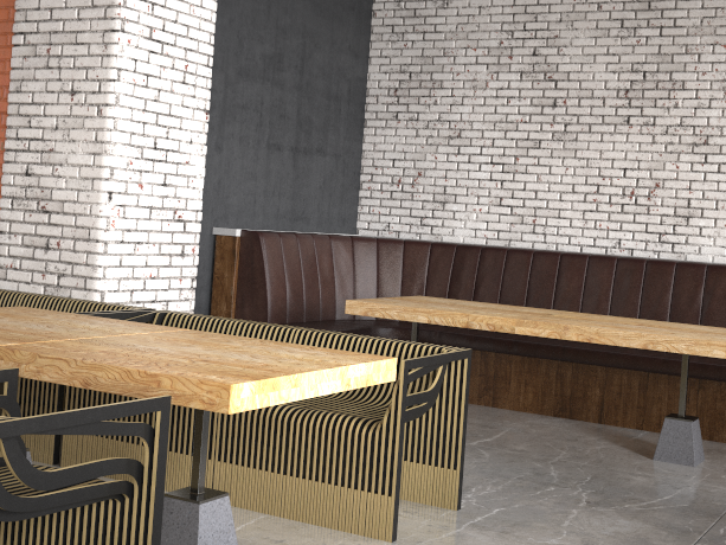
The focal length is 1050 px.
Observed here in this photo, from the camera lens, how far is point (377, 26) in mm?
9139

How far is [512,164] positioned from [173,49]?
327 cm

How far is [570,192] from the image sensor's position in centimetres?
824

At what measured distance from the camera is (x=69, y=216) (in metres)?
6.05

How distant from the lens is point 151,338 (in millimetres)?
4133

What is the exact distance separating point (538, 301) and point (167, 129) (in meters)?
3.09

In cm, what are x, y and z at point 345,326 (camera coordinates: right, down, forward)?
(-12, 38, 756)

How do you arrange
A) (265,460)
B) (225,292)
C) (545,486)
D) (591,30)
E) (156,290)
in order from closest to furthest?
(265,460) → (545,486) → (156,290) → (225,292) → (591,30)

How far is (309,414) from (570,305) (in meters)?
3.68

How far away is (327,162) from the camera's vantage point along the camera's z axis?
8.76m

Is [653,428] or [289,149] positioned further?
[289,149]

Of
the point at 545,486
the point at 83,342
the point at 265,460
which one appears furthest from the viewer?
the point at 545,486

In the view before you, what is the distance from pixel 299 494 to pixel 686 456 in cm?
259

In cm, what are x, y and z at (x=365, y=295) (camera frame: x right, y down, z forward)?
(2, 18, 825)

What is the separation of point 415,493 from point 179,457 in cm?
107

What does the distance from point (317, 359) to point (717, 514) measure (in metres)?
2.29

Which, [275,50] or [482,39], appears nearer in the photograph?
[275,50]

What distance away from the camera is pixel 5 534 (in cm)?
342

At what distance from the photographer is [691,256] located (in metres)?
7.74

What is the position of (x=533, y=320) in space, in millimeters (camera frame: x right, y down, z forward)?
(994, 280, 6085)

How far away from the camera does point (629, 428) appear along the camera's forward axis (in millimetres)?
7008

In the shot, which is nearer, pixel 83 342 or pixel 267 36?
pixel 83 342

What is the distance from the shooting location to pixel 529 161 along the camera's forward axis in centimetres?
841
